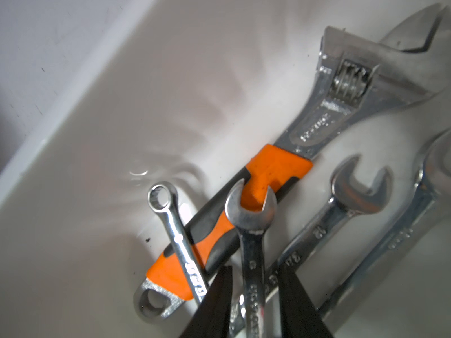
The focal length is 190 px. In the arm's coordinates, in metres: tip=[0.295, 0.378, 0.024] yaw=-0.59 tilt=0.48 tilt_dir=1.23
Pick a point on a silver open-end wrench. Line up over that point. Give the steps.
Silver open-end wrench: at (445, 193)
Going straight down, the gripper lands at: (253, 276)
Offset right in the picture: about 0.090 m
Offset up in the picture: about 0.041 m
Picture right, in the arm's axes = (cos(yaw), sin(yaw)) = (cos(-0.59), sin(-0.59)) = (0.831, -0.556)
Picture up, in the arm's axes = (-sin(yaw), cos(yaw)) = (0.556, 0.831)
Move = offset right * picture right + offset up * picture up = 0.090 * (0.831, -0.556) + 0.041 * (0.556, 0.831) = (0.098, -0.016) m
Target = tip + move = (0.295, 0.378) + (0.098, -0.016) = (0.393, 0.362) m
Distance to move = sqrt(0.098^2 + (-0.016)^2) = 0.099 m
Already lined up (within 0.02 m)? 0.099 >= 0.02, so no
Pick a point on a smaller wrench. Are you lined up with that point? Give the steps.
Smaller wrench: at (251, 223)
Going straight down, the gripper lands at: (253, 276)
Offset right in the picture: about 0.000 m
Offset up in the picture: about 0.028 m
Picture right, in the arm's axes = (cos(yaw), sin(yaw)) = (cos(-0.59), sin(-0.59)) = (0.831, -0.556)
Picture up, in the arm's axes = (-sin(yaw), cos(yaw)) = (0.556, 0.831)
Move = offset right * picture right + offset up * picture up = 0.000 * (0.831, -0.556) + 0.028 * (0.556, 0.831) = (0.016, 0.023) m
Target = tip + move = (0.295, 0.378) + (0.016, 0.023) = (0.311, 0.401) m
Distance to move = sqrt(0.016^2 + 0.023^2) = 0.028 m
Lined up (within 0.02 m)? 0.028 >= 0.02, so no
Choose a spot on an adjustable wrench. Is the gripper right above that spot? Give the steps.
Adjustable wrench: at (373, 78)
Going straight down, the gripper lands at: (253, 276)
Offset right in the picture: about 0.053 m
Offset up in the picture: about 0.087 m
Picture right, in the arm's axes = (cos(yaw), sin(yaw)) = (cos(-0.59), sin(-0.59)) = (0.831, -0.556)
Picture up, in the arm's axes = (-sin(yaw), cos(yaw)) = (0.556, 0.831)
Move = offset right * picture right + offset up * picture up = 0.053 * (0.831, -0.556) + 0.087 * (0.556, 0.831) = (0.092, 0.043) m
Target = tip + move = (0.295, 0.378) + (0.092, 0.043) = (0.387, 0.421) m
Distance to move = sqrt(0.092^2 + 0.043^2) = 0.102 m
Lined up (within 0.02 m)? 0.102 >= 0.02, so no
